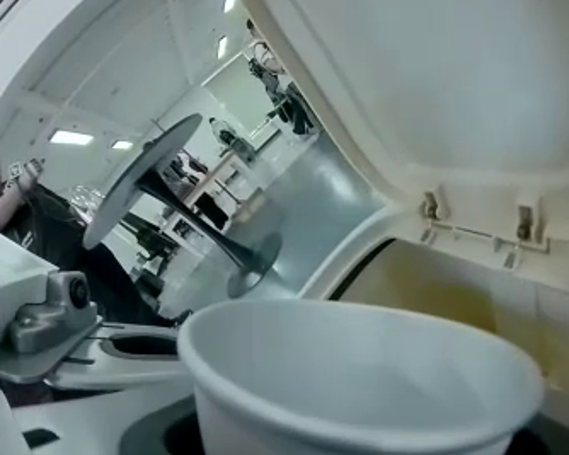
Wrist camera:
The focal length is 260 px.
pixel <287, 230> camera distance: 57.6in.
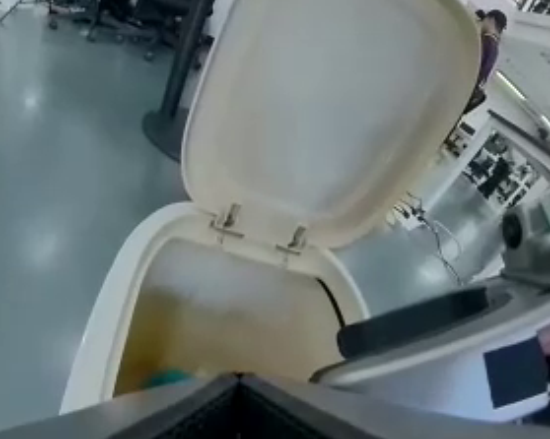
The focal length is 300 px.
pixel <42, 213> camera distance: 24.1in.
